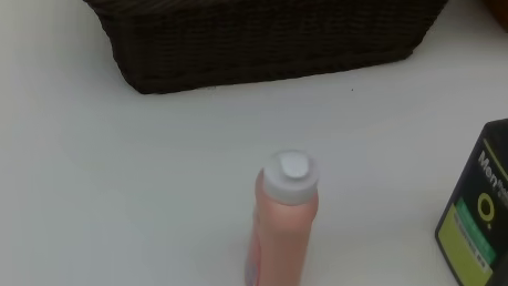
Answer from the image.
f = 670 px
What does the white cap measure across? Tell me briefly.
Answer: Just about 2.7 cm.
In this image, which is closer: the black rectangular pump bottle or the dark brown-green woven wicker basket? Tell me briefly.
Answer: The black rectangular pump bottle.
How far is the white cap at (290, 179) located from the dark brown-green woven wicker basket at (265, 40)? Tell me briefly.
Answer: Estimated: 22.5 cm.
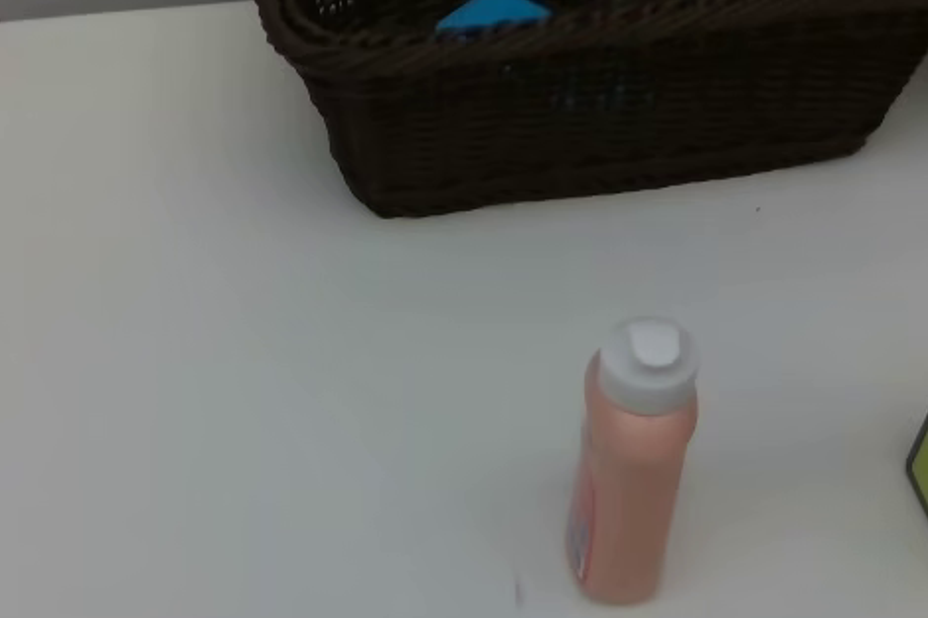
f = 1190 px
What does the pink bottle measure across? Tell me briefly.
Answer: Just about 3.2 cm.
